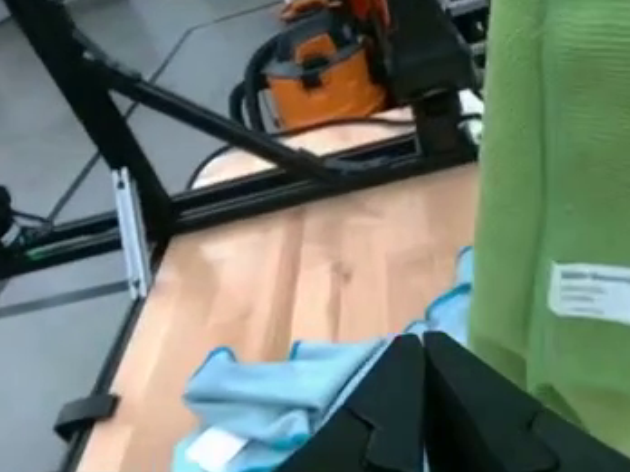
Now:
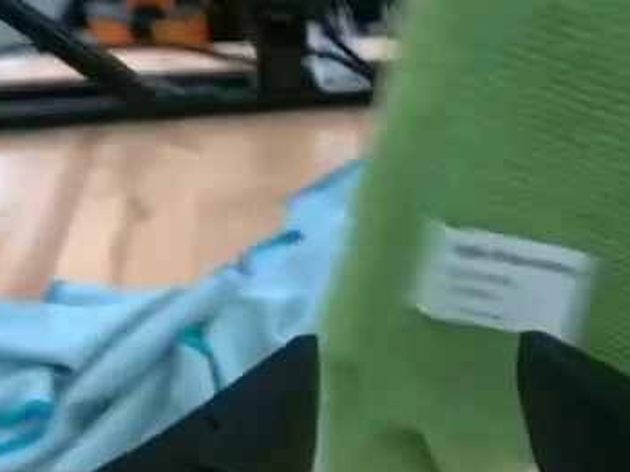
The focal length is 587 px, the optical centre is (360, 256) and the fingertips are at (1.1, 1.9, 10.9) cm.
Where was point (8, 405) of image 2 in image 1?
[282, 437]
